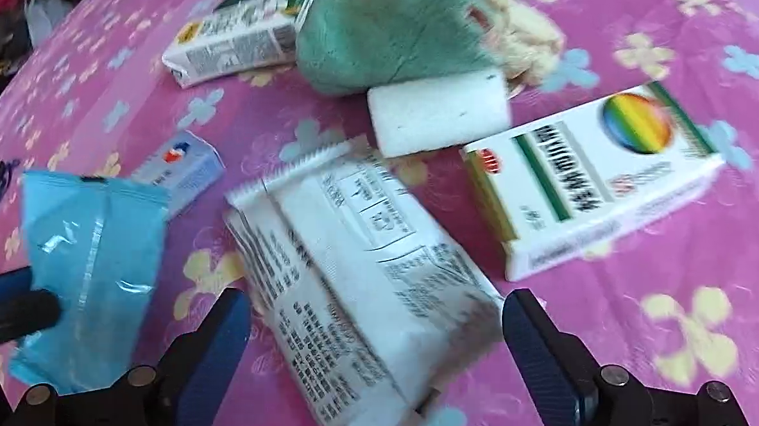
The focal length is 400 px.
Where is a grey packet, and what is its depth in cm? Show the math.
Location: (367, 268)
Edges: (278, 347), (462, 248)
Span in the image = sqrt((462 - 278)^2 + (347 - 248)^2) = 209 px
Actual span: about 8.0 cm
Distance = focal length * actual span / span in the image = 400 * 8.0 / 209 = 15.3 cm
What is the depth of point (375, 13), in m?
0.14
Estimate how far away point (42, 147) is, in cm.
35.4
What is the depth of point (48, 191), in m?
0.15
